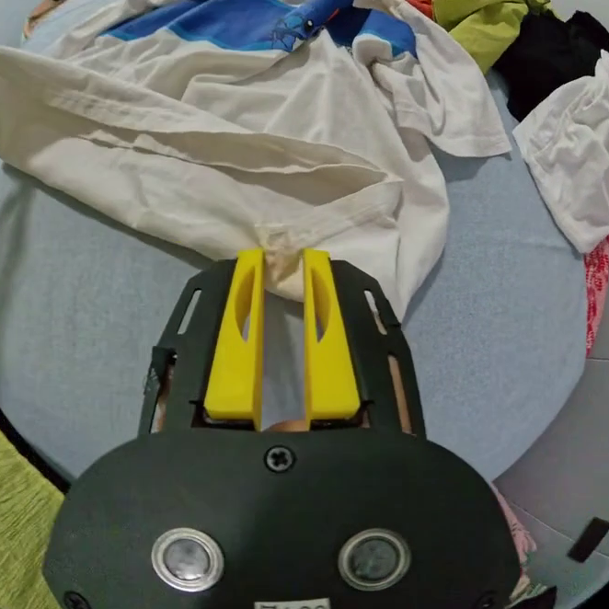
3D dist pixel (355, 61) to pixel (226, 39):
23.6 cm
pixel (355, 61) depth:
29.1 cm
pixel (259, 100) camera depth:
30.0 cm
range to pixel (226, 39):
28.0 cm
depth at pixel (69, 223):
26.3 cm
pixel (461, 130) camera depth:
35.2 cm
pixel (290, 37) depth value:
28.4 cm
